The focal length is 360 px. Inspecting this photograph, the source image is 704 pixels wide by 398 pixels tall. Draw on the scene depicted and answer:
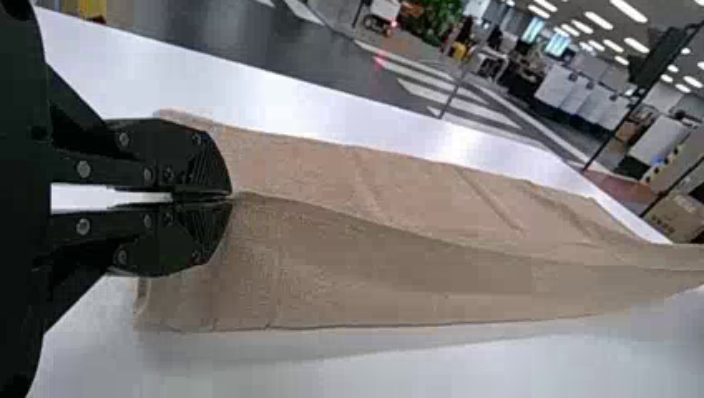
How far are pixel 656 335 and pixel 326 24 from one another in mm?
7058

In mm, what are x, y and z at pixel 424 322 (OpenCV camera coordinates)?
(57, 99, 283)

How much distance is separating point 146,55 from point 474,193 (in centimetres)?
47.1

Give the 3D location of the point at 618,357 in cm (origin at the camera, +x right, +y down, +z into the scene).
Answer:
(26.6, 16.0, 35.5)

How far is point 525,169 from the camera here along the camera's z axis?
0.734 meters

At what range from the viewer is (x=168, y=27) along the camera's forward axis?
10.729 ft

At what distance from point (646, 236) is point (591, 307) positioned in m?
0.444

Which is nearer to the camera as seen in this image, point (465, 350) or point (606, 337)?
point (465, 350)

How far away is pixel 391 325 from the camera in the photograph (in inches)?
10.64

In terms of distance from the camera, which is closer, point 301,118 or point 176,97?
point 176,97

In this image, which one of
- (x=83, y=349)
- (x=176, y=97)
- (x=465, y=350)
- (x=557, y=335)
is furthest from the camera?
(x=176, y=97)

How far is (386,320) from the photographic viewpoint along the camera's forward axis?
0.265 metres

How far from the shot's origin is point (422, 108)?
433.1 centimetres

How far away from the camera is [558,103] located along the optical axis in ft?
23.105

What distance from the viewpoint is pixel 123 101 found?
1.196 feet

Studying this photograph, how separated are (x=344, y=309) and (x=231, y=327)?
0.238ft

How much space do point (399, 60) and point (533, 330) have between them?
654.2 cm

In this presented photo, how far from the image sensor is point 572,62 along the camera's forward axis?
6.893m

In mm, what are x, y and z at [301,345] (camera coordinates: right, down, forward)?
(-33, 97, 233)

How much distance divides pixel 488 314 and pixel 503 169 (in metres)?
0.433

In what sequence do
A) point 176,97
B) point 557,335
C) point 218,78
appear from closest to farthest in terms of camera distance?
1. point 557,335
2. point 176,97
3. point 218,78

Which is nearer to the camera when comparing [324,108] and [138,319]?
[138,319]

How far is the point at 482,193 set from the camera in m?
0.494
